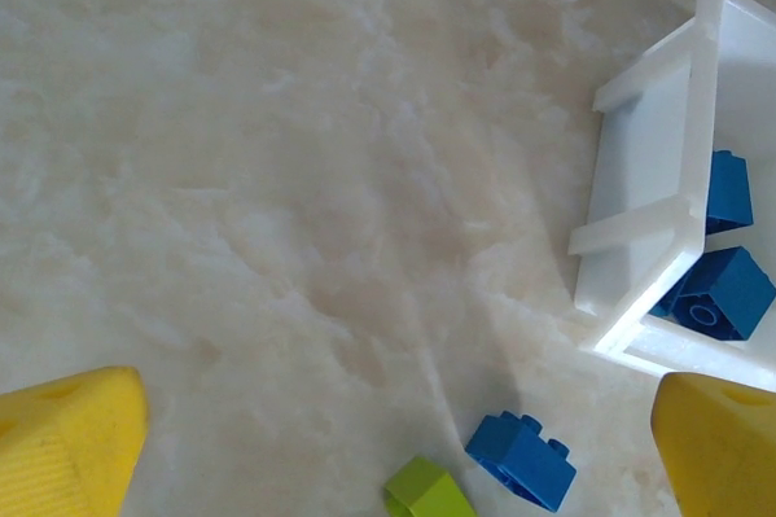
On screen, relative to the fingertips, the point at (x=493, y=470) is lower.
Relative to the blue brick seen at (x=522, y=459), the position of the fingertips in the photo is higher.
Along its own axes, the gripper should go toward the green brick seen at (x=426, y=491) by 10 mm right and 103 mm down.
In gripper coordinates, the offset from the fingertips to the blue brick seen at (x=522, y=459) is 49 mm right, 105 mm down and 68 mm forward.
